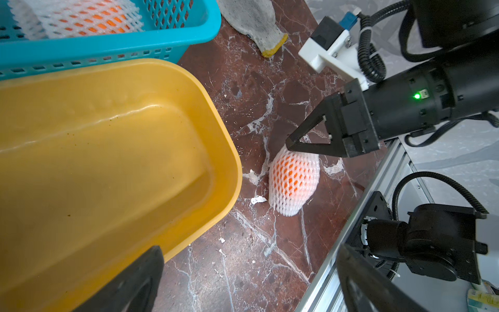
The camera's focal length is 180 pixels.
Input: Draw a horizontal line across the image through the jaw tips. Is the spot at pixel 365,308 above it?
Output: no
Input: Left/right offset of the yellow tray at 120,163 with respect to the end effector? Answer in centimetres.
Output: left by 14.4 centimetres
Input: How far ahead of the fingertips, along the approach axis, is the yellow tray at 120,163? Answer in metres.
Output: 0.110 metres
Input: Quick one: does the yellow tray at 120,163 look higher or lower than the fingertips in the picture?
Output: higher
